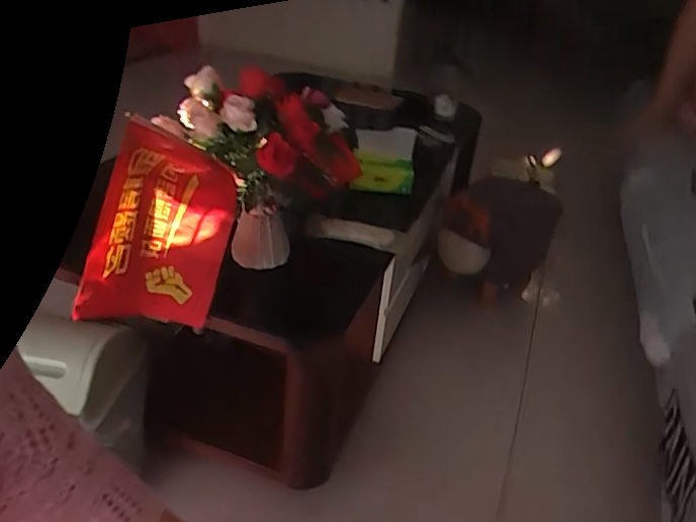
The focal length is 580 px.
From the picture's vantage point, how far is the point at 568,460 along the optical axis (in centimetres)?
138.5

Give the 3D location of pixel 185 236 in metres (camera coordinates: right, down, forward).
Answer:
(-0.234, -0.036, 0.838)

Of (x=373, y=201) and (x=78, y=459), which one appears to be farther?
(x=373, y=201)

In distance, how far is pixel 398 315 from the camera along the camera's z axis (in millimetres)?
1200

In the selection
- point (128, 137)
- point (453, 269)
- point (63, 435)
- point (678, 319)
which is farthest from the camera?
point (453, 269)

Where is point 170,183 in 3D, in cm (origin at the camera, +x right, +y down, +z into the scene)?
(-24.5, -10.7, 80.4)

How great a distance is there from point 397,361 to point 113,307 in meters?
0.814

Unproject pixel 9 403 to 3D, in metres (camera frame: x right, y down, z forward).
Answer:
(-0.149, 0.062, 0.255)

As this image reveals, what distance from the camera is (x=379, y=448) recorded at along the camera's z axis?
145.4cm

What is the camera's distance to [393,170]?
122.7 cm

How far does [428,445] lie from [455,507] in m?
0.156

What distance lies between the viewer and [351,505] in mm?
1430

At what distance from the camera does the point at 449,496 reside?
1410mm

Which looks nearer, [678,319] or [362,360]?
[678,319]

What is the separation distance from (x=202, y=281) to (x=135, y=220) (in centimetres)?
13.8

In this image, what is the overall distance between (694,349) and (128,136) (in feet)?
3.135

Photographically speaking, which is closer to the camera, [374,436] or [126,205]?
[126,205]

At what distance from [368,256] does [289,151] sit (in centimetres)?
31.6

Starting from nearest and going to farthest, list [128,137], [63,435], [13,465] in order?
[13,465] < [63,435] < [128,137]

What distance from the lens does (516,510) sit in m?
1.378

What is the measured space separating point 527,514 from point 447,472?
20.2 cm

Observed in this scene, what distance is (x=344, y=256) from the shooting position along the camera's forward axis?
3.446 feet

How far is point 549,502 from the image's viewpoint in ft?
4.466
